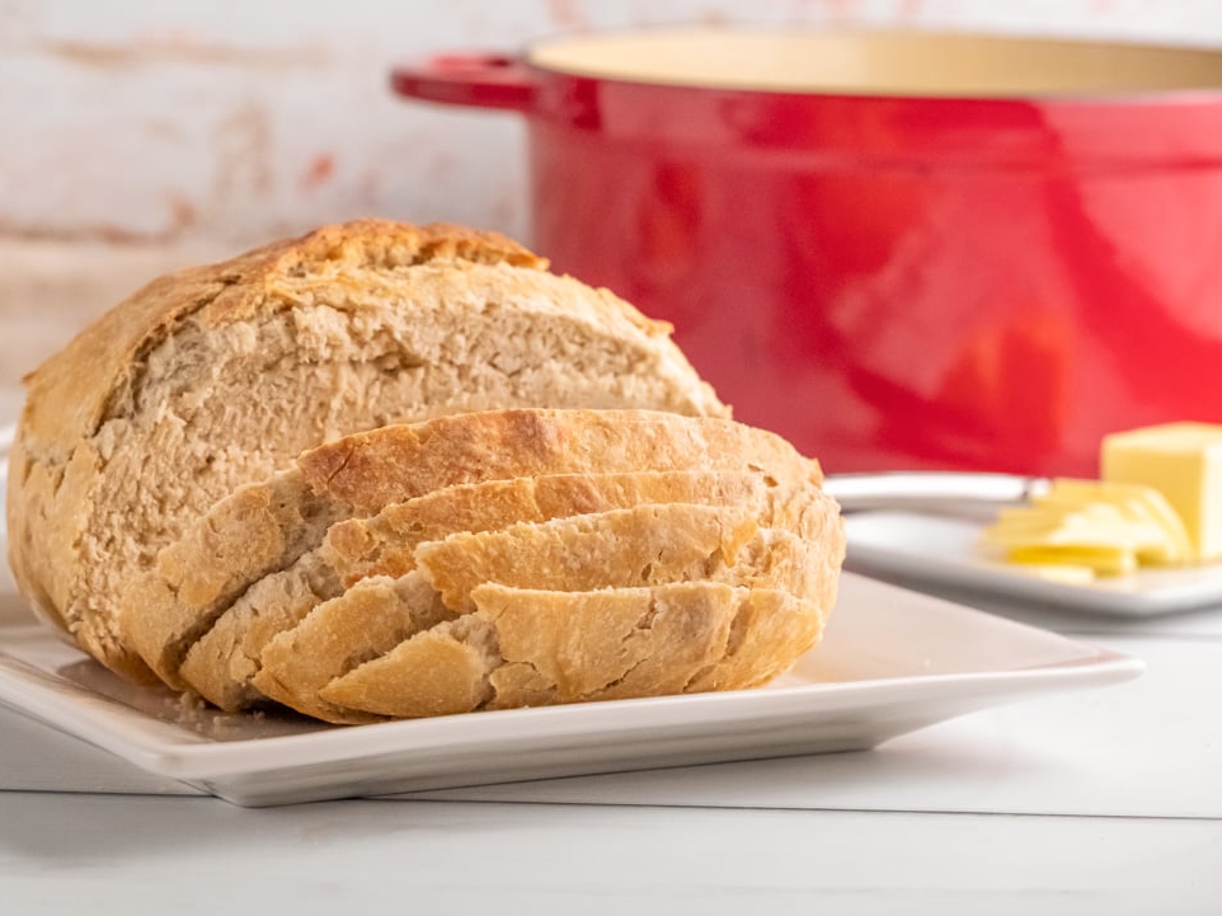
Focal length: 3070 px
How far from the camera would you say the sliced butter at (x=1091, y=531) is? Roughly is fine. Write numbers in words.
eighty-seven centimetres
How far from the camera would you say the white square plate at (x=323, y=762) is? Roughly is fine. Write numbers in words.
sixty-five centimetres
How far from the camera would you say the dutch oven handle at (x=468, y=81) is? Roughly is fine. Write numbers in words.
one hundred four centimetres
